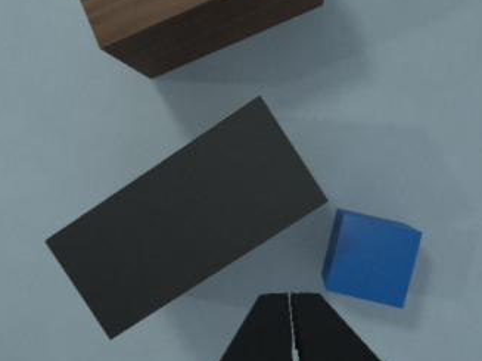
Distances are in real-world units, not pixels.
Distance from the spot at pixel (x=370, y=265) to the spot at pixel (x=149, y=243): 95 mm
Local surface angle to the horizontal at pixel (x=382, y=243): 0°
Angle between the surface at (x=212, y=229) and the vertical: 90°
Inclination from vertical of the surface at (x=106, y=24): 90°
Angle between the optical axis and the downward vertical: 6°
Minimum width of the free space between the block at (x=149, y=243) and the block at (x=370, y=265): 12 mm
